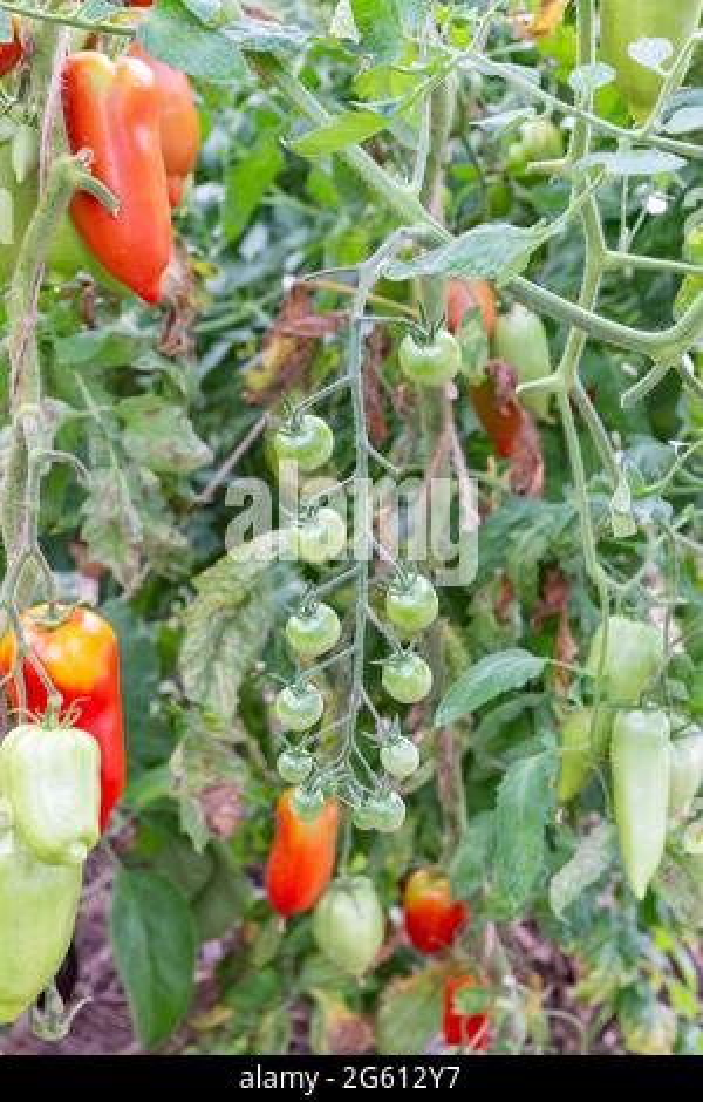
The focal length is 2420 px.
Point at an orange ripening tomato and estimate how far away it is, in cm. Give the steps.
Location: (123, 167)
Endpoints: (101, 55), (146, 301)
Span in the image = sqrt((146 - 101)^2 + (301 - 55)^2) = 250 px
Real span ≈ 11.1 cm
Distance from the camera = focal length * real span / span in the image = 2420 * 11.1 / 250 = 107.4 cm
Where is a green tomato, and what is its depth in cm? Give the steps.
Location: (640, 791)
Endpoints: (640, 711), (640, 899)
Span in the image = 899 - 711 = 188 px
Real span ≈ 9.0 cm
Distance from the camera = focal length * real span / span in the image = 2420 * 9.0 / 188 = 115.9 cm
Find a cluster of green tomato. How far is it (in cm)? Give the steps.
Location: (326, 634)
Endpoints: (317, 418), (369, 826)
Span in the image = sqrt((369 - 317)^2 + (826 - 418)^2) = 411 px
Real span ≈ 17.2 cm
Distance from the camera = focal length * real span / span in the image = 2420 * 17.2 / 411 = 101.3 cm
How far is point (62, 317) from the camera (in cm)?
145.7
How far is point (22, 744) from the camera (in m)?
0.973
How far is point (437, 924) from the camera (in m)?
1.625
